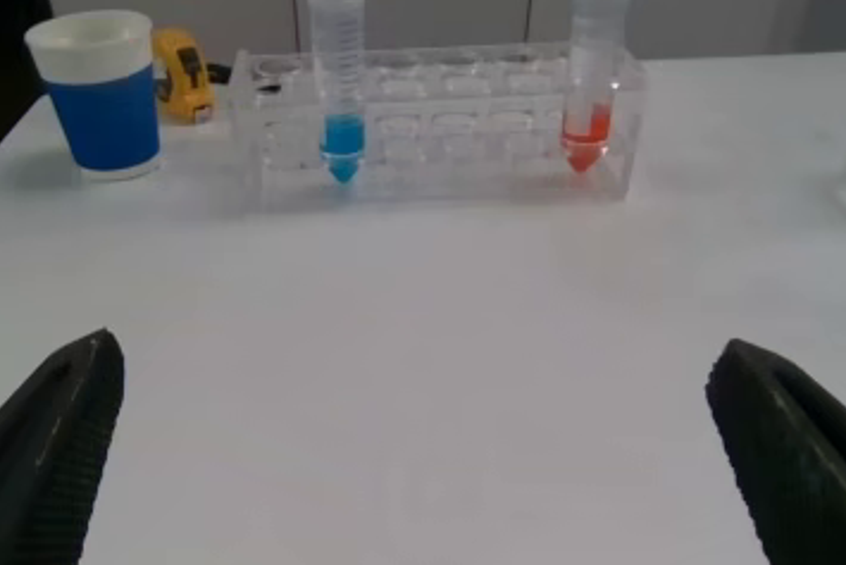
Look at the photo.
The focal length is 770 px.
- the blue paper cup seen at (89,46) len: 0.106 m
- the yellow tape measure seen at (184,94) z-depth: 0.582 m
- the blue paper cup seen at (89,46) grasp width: 0.062 m
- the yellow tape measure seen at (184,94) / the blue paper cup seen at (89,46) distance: 0.132 m
